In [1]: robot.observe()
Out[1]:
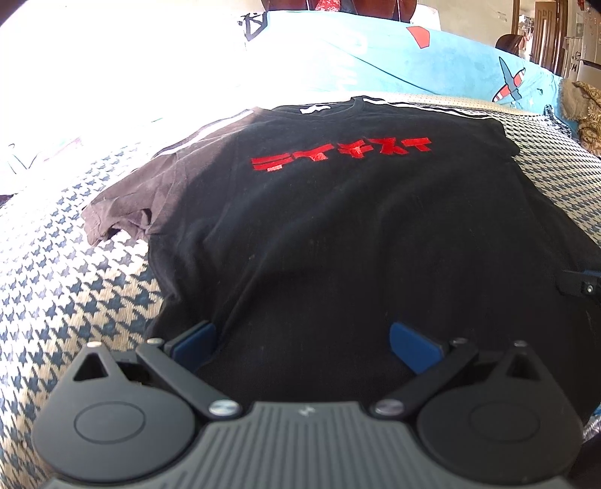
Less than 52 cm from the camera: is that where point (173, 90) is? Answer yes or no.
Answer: Yes
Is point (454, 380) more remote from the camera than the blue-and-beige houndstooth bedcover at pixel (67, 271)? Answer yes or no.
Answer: No
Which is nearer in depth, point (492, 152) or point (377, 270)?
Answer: Point (377, 270)
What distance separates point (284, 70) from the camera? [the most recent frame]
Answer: 38.9 cm
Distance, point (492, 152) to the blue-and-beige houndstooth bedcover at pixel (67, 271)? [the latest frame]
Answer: 50.8 cm
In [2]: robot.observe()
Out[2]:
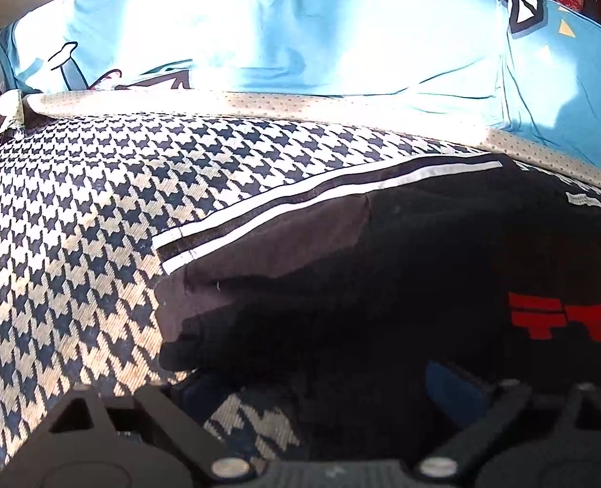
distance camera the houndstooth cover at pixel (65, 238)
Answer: 21.3 cm
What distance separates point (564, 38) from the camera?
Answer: 23.9 cm
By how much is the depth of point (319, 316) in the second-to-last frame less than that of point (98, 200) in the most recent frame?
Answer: 8.6 cm
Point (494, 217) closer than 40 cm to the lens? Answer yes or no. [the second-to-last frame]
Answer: Yes
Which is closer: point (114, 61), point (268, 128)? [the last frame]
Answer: Point (268, 128)
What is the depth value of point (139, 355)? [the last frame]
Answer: 15.7 cm
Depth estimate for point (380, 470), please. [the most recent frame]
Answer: 5.7 cm
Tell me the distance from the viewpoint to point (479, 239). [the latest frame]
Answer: 19.4 cm
